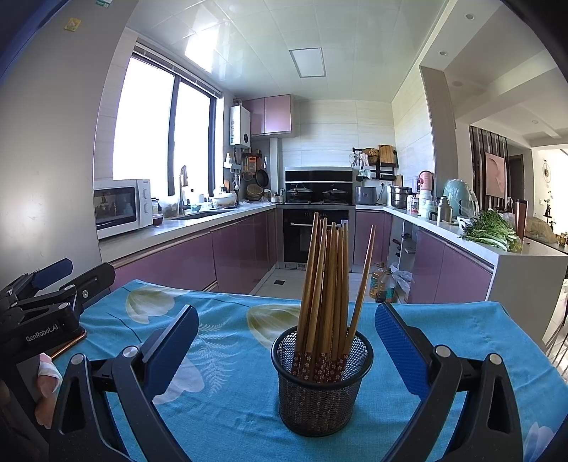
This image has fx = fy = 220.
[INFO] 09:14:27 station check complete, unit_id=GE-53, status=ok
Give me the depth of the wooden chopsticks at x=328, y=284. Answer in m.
About 0.21 metres
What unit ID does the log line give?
GE-53
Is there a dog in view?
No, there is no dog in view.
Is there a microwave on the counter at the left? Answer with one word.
Yes
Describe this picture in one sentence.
A black mesh holder full of wooden chopsticks stands on a blue floral tablecloth between two black gripper fingers, with a kitchen with purple cabinets behind it.
